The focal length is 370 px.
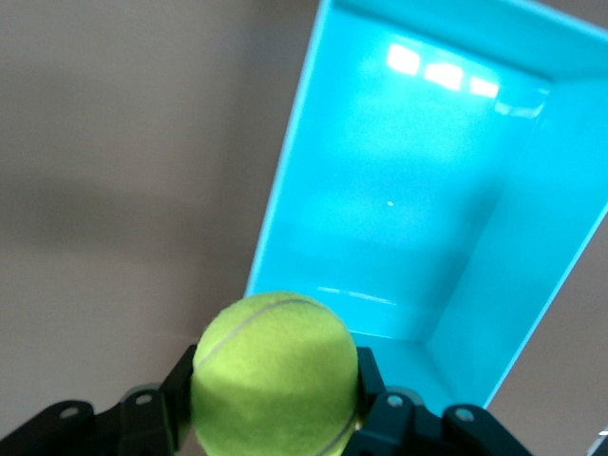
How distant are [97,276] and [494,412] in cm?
51.3

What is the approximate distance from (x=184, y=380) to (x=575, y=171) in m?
0.32

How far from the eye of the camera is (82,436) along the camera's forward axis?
10.3 cm

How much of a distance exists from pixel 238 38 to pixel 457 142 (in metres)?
0.21

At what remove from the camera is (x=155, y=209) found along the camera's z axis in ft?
1.08

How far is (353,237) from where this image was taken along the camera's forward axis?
36.4cm

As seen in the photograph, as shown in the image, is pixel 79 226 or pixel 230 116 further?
pixel 79 226

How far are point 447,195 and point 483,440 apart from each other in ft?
0.96

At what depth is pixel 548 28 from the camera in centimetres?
22.3

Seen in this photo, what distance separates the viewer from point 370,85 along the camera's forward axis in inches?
12.20

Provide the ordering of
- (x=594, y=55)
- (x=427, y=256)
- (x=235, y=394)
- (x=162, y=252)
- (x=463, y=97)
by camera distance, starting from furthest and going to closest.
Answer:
(x=427, y=256)
(x=162, y=252)
(x=463, y=97)
(x=594, y=55)
(x=235, y=394)

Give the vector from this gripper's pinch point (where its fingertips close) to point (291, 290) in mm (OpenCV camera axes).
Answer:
(-5, 3, 217)

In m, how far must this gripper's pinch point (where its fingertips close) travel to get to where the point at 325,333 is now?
0.04

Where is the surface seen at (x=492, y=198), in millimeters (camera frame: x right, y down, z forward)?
(185, -31, 364)

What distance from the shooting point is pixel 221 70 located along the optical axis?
291mm

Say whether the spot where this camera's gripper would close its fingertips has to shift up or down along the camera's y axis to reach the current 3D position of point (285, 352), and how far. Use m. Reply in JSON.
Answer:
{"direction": "up", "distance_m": 0.018}

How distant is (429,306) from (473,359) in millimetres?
72

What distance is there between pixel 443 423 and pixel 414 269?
0.29 metres

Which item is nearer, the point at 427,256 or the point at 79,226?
the point at 79,226

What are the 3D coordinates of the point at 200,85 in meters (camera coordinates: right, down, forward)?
(-0.085, -0.116, 0.294)

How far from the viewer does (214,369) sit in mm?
126

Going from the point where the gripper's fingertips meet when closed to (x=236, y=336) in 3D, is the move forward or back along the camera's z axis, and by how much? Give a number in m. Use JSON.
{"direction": "back", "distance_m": 0.035}

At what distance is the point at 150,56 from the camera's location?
281 mm

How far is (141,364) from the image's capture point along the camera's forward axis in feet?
1.28

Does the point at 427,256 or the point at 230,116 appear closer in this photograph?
the point at 230,116

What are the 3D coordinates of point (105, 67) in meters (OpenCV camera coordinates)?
(-0.155, -0.125, 0.281)

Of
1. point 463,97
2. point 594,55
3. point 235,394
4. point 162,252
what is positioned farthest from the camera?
point 162,252
